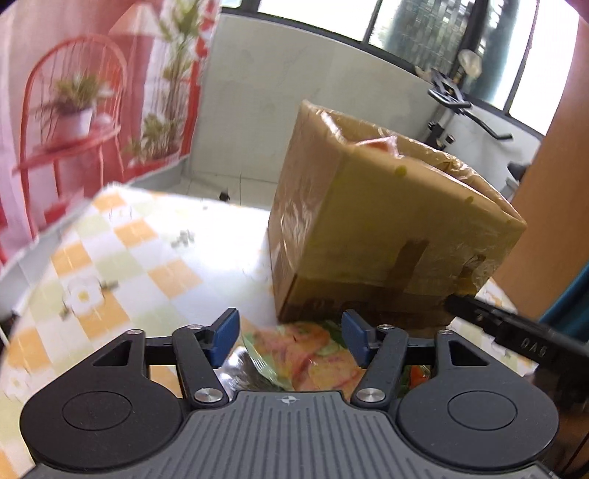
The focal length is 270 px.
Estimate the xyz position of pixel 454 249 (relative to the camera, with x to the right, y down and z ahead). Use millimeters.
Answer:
(182, 1, 272)

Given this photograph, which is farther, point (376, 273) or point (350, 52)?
point (350, 52)

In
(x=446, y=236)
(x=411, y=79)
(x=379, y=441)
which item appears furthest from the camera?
(x=411, y=79)

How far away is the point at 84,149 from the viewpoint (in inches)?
27.12

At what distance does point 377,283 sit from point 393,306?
5.7cm

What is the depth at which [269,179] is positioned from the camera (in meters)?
1.787

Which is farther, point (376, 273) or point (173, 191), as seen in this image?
point (173, 191)

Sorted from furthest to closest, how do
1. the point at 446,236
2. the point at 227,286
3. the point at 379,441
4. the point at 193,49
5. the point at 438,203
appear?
1. the point at 193,49
2. the point at 227,286
3. the point at 446,236
4. the point at 438,203
5. the point at 379,441

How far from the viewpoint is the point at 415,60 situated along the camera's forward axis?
1484 mm

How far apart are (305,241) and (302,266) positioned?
0.089ft

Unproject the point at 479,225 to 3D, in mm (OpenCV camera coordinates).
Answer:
(205, -26, 252)

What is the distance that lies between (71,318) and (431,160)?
57.8cm

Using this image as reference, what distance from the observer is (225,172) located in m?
1.700

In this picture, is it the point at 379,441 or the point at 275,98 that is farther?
the point at 275,98

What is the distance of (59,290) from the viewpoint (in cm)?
25.3

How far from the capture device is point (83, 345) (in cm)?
22.1

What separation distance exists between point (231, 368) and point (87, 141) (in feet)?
2.979

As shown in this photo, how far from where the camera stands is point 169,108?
1024mm

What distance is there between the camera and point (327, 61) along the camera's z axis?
133.4 cm

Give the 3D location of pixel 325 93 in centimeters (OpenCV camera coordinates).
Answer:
(19.6, -93.7, 146.7)

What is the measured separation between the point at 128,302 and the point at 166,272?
0.231ft

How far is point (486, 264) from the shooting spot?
0.302 metres

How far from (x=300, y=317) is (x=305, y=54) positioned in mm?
1550
